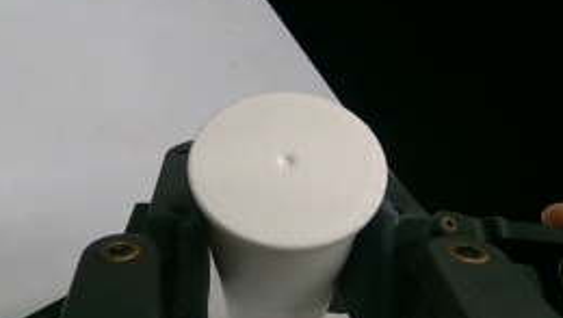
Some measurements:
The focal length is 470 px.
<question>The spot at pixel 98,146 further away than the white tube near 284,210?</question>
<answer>yes</answer>
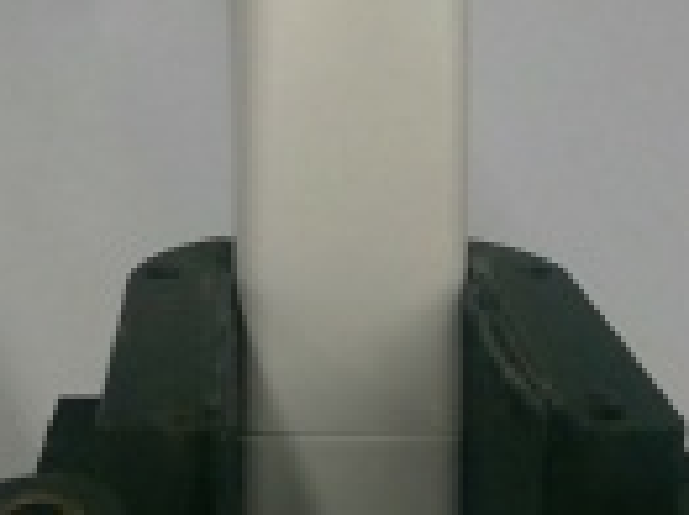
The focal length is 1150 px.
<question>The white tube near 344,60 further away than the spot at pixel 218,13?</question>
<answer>no</answer>
